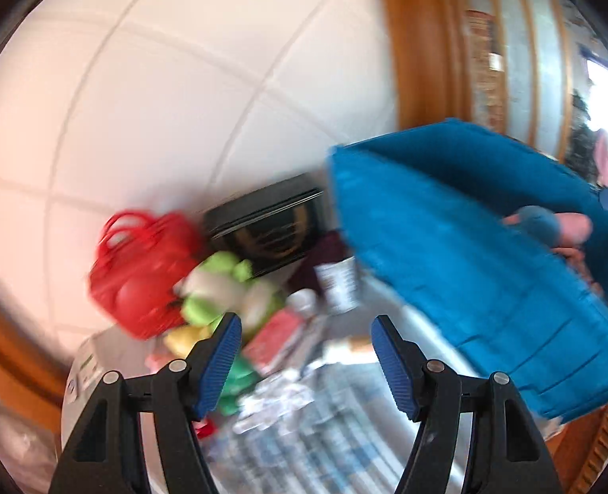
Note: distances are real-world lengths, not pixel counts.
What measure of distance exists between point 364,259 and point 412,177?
0.690 feet

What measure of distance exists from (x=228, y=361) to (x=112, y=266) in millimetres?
390

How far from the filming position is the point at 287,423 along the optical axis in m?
0.298

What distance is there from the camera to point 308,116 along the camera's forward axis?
0.541 meters

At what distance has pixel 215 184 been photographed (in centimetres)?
50.6

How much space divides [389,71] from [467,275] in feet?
2.250

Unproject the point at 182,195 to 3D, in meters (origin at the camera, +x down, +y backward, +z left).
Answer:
(-0.112, -0.473, 0.263)

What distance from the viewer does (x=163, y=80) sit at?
32.8 centimetres

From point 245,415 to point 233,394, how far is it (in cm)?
4.3

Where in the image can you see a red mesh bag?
(141,272)

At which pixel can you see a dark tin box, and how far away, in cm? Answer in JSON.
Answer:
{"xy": [274, 228], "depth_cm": 49.0}

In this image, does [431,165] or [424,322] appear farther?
[431,165]

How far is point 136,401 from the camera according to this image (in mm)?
55

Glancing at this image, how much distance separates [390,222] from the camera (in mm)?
314

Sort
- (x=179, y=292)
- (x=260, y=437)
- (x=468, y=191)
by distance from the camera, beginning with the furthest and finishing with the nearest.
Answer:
(x=468, y=191) → (x=179, y=292) → (x=260, y=437)

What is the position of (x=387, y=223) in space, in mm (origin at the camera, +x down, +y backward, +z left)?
(-33, -320, -115)

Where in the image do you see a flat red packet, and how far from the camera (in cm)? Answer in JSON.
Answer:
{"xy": [278, 335], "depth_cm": 35.2}

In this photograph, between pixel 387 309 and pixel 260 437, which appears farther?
pixel 387 309

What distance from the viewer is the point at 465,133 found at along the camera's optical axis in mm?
424

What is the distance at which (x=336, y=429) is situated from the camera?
285 mm
